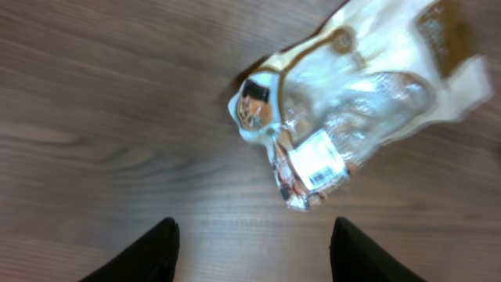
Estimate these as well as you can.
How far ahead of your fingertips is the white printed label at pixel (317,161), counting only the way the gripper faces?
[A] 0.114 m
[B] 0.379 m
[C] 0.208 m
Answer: [A]
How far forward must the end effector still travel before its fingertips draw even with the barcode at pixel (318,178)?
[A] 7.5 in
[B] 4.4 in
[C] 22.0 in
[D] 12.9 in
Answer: [B]
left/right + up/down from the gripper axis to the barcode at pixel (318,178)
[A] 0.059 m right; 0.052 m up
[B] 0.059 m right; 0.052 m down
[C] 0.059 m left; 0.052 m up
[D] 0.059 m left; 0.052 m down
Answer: [B]
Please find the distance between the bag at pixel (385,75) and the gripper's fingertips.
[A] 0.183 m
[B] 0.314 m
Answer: [A]
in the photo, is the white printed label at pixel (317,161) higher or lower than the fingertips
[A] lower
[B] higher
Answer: [B]
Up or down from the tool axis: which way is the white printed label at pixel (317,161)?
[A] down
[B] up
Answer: [A]
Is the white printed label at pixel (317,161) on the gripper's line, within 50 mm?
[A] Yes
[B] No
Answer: [B]
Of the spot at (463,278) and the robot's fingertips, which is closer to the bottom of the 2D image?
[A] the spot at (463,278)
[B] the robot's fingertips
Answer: [A]
